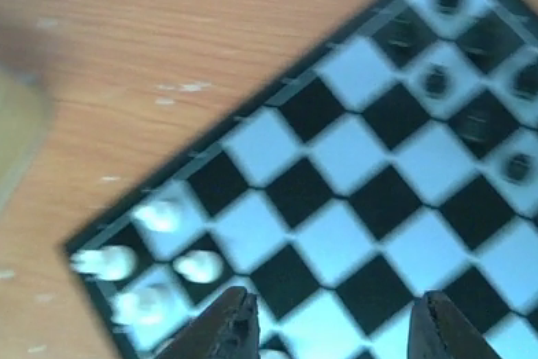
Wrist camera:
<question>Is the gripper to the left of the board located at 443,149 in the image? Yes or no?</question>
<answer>Yes.</answer>
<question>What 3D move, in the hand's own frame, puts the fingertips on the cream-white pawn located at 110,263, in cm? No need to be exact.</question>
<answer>Left: 12cm, down: 12cm and forward: 14cm.</answer>
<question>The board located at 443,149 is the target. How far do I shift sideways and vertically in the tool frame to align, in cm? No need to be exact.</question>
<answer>Right: 5cm and down: 6cm.</answer>
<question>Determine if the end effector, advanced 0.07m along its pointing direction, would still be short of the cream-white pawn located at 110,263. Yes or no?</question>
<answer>Yes.</answer>
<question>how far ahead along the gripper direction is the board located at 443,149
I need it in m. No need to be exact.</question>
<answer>0.17m.</answer>
